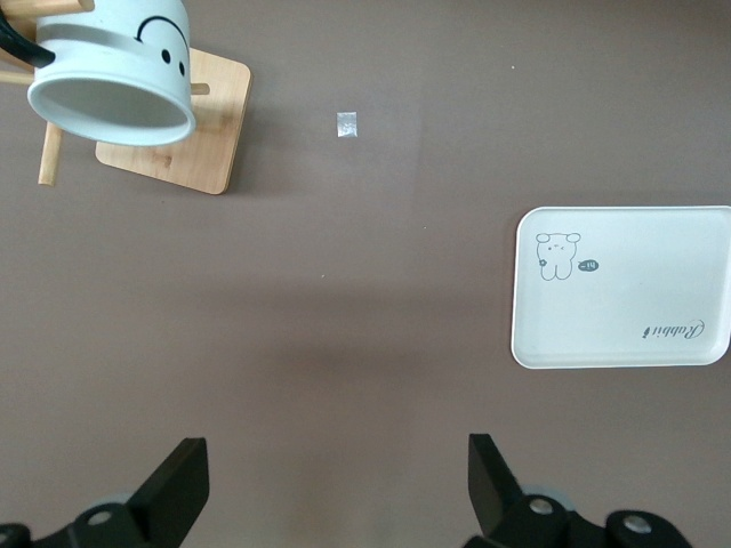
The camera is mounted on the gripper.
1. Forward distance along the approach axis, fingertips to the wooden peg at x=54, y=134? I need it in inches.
I'd say 6.4 in.
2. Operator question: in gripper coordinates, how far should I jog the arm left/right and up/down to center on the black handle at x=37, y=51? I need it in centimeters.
Move the gripper 17.4 cm to the left and 18.0 cm up.
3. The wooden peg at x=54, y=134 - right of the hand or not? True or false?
False
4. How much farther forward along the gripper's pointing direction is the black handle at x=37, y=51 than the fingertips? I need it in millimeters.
Estimated 95 mm.
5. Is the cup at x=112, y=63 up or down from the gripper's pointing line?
In the tool frame, pointing straight at the cup at x=112, y=63 requires the gripper to move up.
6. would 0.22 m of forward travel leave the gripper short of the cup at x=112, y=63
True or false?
False
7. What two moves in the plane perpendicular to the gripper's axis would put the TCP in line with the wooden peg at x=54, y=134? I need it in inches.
To center the wooden peg at x=54, y=134 on the tool axis, the gripper moves 8.4 in to the left and 6.0 in up.
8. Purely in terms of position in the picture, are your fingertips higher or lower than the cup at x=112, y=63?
The fingertips are lower in the picture.
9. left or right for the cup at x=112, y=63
The answer is left.
